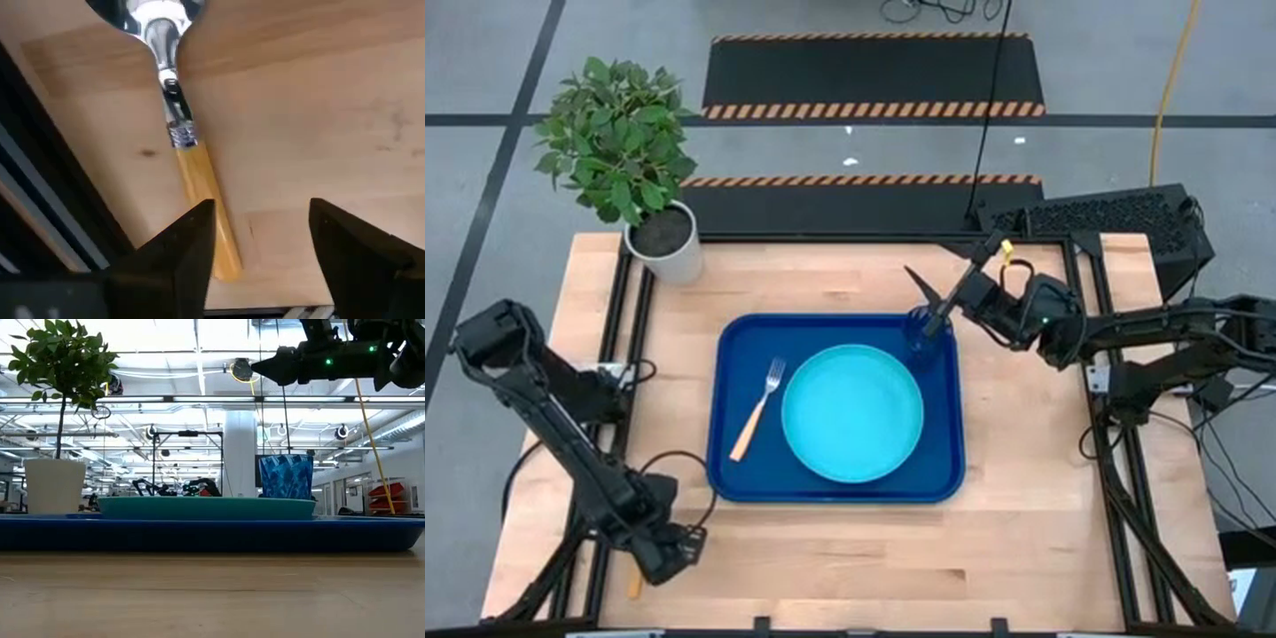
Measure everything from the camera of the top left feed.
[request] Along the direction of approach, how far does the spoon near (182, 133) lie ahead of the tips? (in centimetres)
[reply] 1.7 cm or so.
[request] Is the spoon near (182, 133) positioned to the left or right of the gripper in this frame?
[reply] Left, I think.
